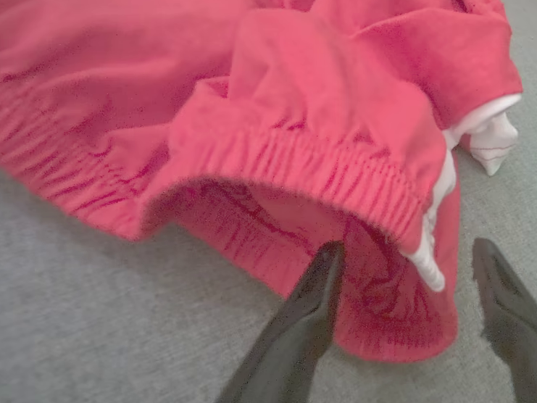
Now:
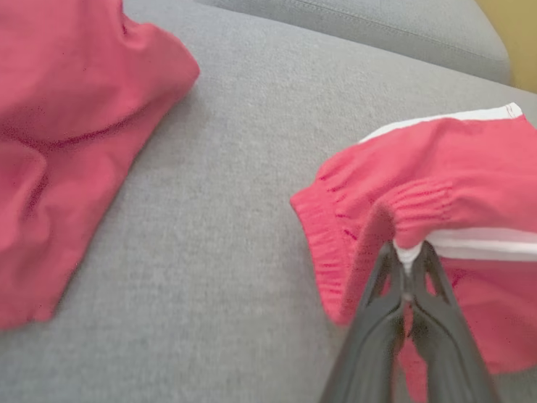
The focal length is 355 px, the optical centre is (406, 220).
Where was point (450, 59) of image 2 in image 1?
out of view
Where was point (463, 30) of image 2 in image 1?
out of view
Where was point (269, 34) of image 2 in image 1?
out of view
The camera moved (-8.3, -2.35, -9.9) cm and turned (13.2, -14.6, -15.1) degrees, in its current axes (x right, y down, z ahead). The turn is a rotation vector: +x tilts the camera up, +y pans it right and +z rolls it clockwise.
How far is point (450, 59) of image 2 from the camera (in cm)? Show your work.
In image 1: out of view, so can't triangulate
Estimated depth ≈ 62.9 cm
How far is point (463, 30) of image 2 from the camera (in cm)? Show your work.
In image 1: out of view, so can't triangulate
Estimated depth ≈ 64.5 cm
